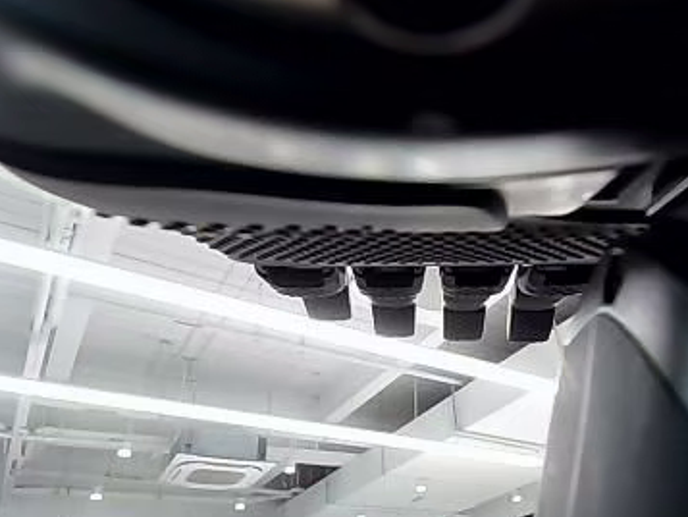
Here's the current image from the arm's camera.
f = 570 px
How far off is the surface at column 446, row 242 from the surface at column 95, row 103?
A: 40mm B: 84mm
A
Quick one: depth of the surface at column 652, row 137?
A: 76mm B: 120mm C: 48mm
C
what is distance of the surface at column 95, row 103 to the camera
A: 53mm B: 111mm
A
